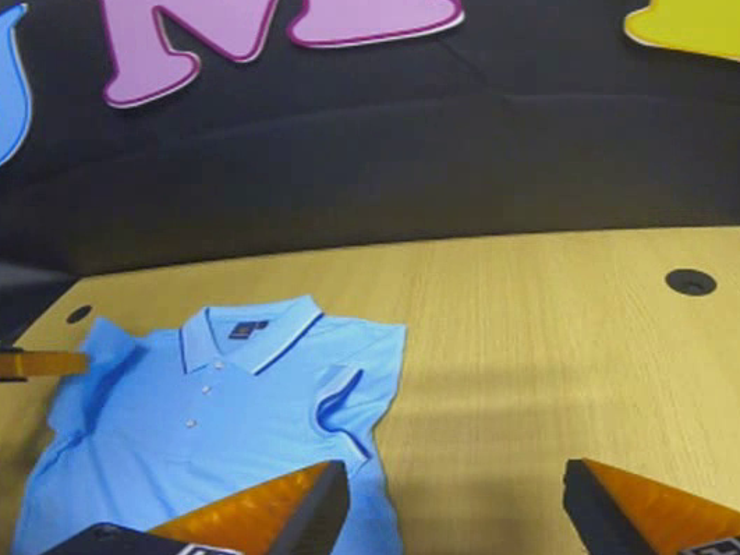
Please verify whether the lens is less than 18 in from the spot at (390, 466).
Yes
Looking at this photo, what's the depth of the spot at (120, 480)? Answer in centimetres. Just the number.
30.8
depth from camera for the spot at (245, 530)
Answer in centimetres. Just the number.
8.8
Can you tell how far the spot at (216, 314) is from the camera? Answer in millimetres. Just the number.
510
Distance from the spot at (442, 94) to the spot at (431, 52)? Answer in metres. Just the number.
0.056
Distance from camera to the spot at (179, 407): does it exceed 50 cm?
No
